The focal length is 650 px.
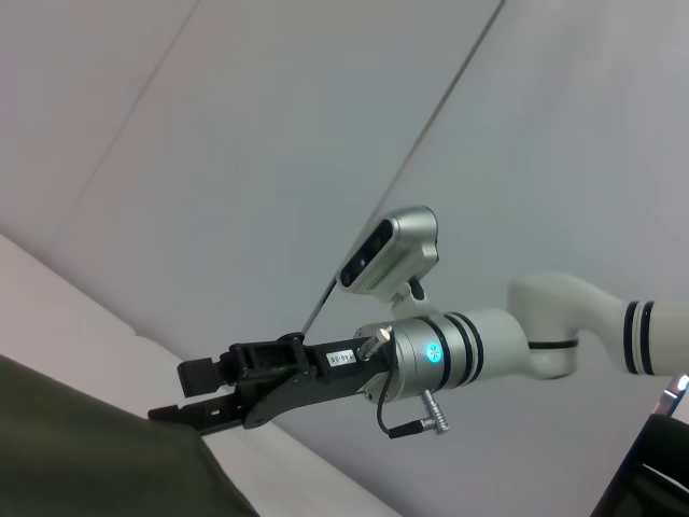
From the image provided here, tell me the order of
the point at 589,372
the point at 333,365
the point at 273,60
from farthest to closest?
the point at 273,60 → the point at 589,372 → the point at 333,365

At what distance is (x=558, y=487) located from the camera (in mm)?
783

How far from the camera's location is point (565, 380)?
79.6 cm

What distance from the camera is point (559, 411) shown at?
788mm

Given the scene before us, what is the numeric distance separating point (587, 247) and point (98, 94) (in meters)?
0.71

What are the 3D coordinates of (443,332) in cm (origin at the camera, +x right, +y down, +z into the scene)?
(8.3, 5.4, 51.3)

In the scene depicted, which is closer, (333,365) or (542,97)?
(333,365)

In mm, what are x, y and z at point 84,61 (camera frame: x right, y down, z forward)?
(-372, -296, 974)

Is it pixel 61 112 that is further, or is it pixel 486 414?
pixel 61 112

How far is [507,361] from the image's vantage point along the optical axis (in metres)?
0.53

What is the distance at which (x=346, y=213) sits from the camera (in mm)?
859

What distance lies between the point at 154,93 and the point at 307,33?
0.24 meters

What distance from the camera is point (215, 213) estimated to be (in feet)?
2.96

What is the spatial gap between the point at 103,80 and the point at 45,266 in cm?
28.3

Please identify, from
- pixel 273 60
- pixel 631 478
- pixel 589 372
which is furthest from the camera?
pixel 631 478

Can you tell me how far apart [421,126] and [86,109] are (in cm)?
48.9

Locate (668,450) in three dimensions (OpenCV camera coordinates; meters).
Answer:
(1.111, 0.632, 2.225)

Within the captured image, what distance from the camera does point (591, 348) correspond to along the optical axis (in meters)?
0.79

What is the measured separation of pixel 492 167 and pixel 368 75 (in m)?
0.21

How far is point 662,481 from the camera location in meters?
2.20

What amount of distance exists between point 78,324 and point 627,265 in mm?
650

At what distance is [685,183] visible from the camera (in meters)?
0.80
